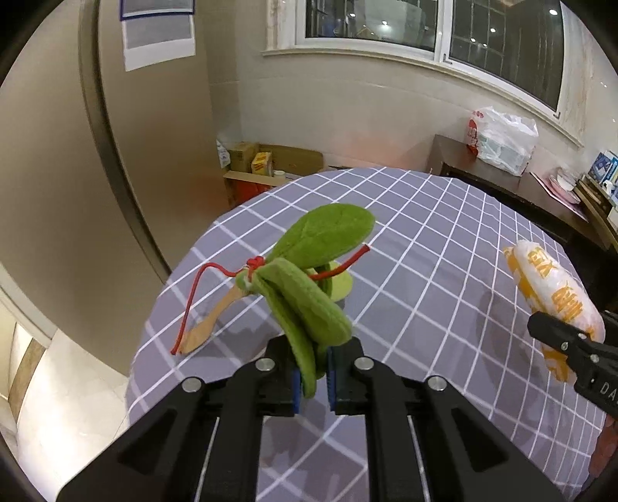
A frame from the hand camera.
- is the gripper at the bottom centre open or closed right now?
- It's mostly closed, with its two fingers close together.
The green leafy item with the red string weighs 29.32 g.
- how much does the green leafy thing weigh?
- It weighs 29.32 g.
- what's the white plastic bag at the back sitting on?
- It's on the dark brown bench or low table below the window.
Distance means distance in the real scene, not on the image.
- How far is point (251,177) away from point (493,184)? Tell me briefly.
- Point (251,177) and point (493,184) sit about 1.010m from each other.
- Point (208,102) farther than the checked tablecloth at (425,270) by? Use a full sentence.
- How much farther point (208,102) is than the checked tablecloth at (425,270) from the camera: 0.499m.
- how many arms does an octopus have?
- An octopus has eight arms.
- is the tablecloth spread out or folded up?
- Spread out
